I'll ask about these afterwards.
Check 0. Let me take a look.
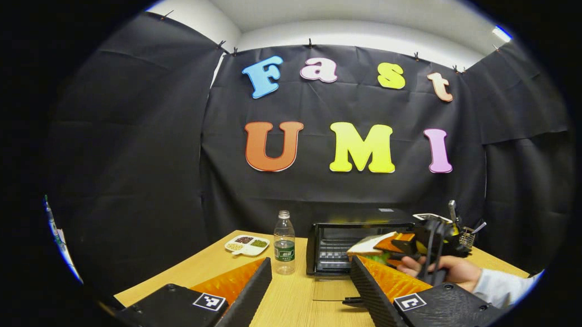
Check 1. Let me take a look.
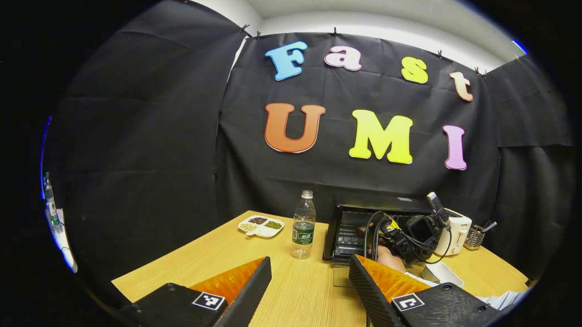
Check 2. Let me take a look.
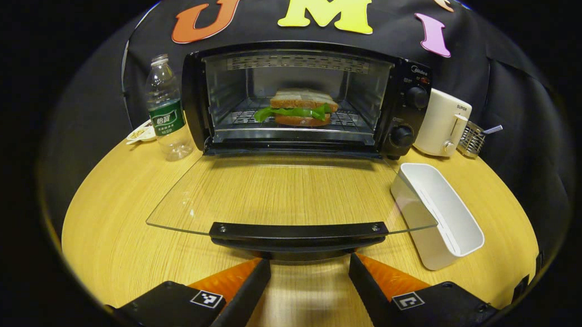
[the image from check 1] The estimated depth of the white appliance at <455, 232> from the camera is 33 cm.
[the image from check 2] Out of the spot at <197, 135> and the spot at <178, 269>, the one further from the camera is the spot at <197, 135>.
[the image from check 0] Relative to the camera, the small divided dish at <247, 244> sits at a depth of 58 cm.
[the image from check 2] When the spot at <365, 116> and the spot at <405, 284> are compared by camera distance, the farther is the spot at <365, 116>.
